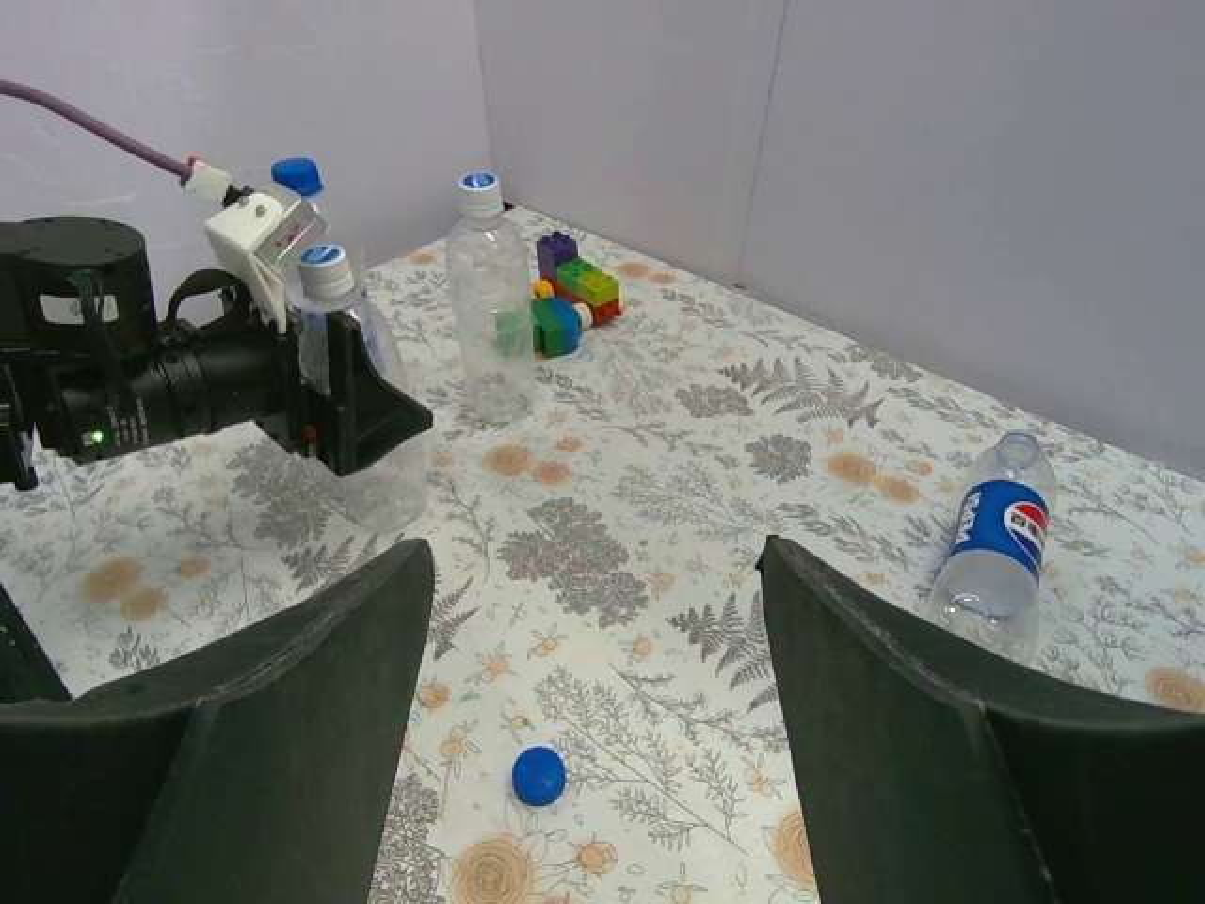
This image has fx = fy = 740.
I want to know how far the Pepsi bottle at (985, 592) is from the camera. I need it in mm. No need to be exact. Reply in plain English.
From the viewpoint of this photo, the Pepsi bottle at (985, 592) is 448 mm away.
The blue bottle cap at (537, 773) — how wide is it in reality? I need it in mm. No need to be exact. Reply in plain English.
The span of the blue bottle cap at (537, 773) from edge to edge is 29 mm.
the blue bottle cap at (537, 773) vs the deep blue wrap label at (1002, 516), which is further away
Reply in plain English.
Of the blue bottle cap at (537, 773) and the deep blue wrap label at (1002, 516), the more distant from the viewpoint is the deep blue wrap label.
